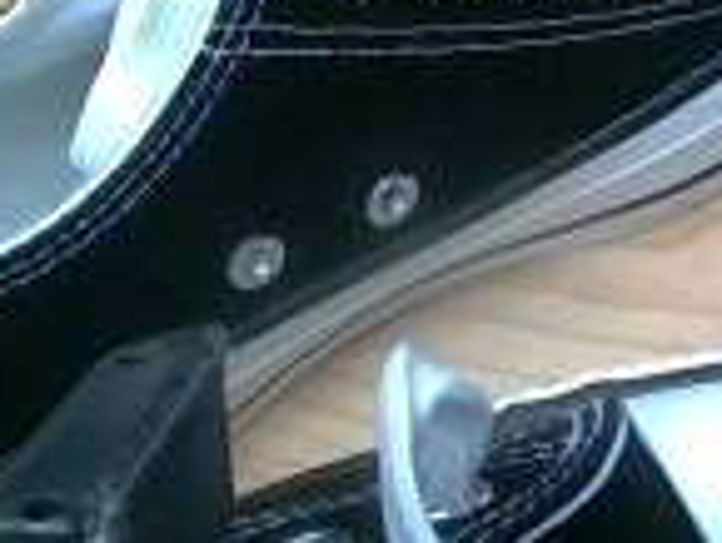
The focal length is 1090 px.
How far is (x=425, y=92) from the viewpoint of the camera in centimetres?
15.1

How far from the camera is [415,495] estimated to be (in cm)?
10.2

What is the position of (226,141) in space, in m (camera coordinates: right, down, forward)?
(-0.016, -0.016, 0.137)

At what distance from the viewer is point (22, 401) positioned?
0.453 feet

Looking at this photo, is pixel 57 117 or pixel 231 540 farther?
pixel 57 117

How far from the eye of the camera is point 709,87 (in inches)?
7.14

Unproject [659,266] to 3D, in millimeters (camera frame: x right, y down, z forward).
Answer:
(54, -1, 194)

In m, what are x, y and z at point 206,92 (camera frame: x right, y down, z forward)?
(-0.018, -0.021, 0.134)

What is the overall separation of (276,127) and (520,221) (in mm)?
54

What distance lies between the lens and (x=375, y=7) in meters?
0.141

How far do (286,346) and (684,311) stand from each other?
0.071 meters

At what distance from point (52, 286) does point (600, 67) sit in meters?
0.089

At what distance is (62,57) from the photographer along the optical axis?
166 millimetres

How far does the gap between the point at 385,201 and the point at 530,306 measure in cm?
4.7

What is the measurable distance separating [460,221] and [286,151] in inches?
1.45

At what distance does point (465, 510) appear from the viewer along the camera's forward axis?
101 mm

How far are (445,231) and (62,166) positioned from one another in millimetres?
60

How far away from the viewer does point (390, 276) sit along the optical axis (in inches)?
6.69

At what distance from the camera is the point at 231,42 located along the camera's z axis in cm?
13.3
